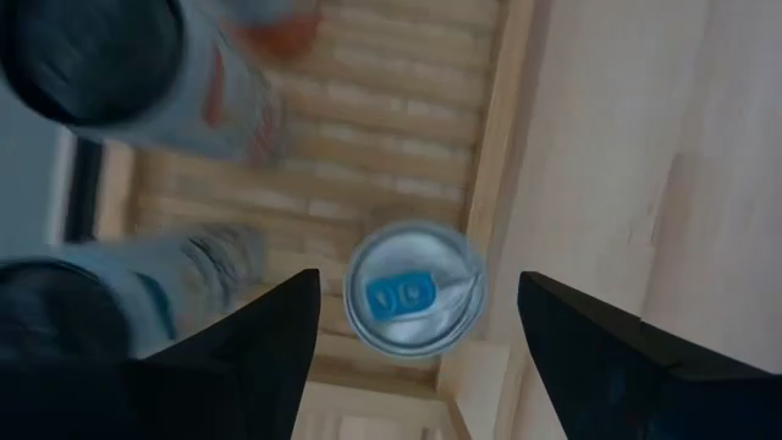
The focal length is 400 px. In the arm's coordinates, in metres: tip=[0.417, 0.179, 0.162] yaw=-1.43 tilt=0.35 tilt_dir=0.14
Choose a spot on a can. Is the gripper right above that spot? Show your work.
Can: at (417, 269)
Going straight down, the gripper lands at: (422, 277)
Error right in the picture ≈ -0.002 m
Error up in the picture ≈ 0.002 m
Picture right, in the arm's axes = (cos(yaw), sin(yaw)) = (cos(-1.43), sin(-1.43)) = (0.140, -0.990)
Picture up, in the arm's axes = (-sin(yaw), cos(yaw)) = (0.990, 0.140)
Move = error right * picture right + error up * picture up = -0.002 * (0.140, -0.990) + 0.002 * (0.990, 0.140) = (0.002, 0.002) m
New position = tip + move = (0.417, 0.179) + (0.002, 0.002) = (0.419, 0.181) m
Length of the move = sqrt(0.002^2 + 0.002^2) = 0.003 m
Lined up (within 0.02 m)? 0.003 < 0.02, so yes
